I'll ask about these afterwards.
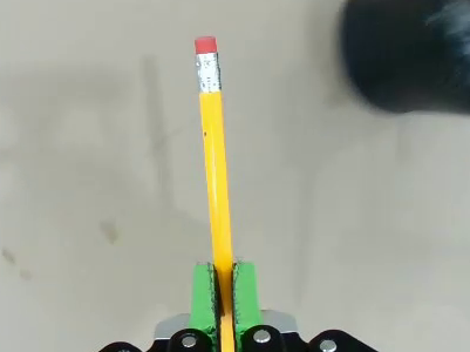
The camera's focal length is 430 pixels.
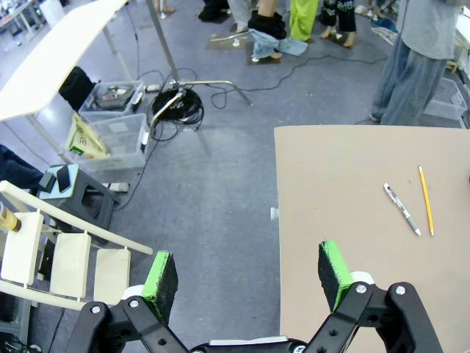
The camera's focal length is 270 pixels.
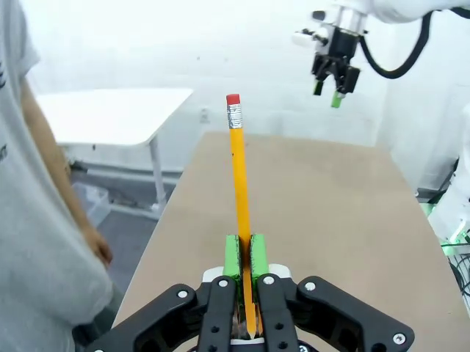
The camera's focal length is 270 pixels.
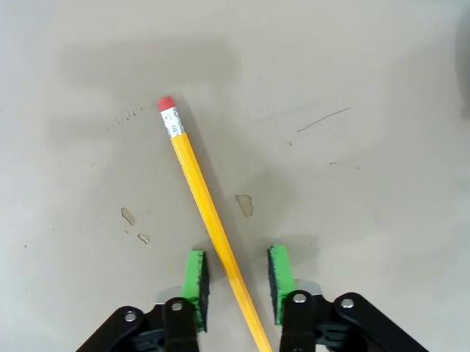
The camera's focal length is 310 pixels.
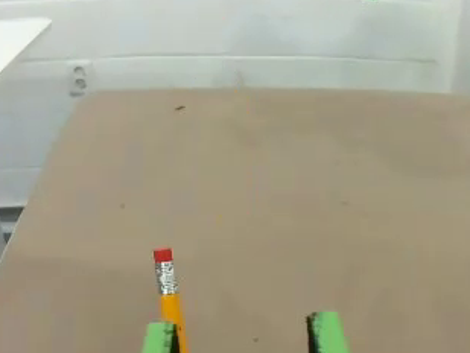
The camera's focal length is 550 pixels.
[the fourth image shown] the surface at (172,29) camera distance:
12.4 centimetres.
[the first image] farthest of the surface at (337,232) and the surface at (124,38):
The surface at (337,232).
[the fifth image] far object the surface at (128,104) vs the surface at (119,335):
The surface at (128,104).
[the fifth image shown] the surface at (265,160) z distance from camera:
58.3 centimetres.
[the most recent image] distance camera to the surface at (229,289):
41.1 centimetres.
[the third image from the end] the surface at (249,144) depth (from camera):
75.7 centimetres.
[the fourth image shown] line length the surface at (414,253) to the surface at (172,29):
18.7 centimetres.
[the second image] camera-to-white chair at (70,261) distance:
102.0 centimetres.
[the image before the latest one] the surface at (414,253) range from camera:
17.0 centimetres.
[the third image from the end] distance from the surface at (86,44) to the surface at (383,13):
190.5 centimetres.
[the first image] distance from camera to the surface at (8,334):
21.2 centimetres.
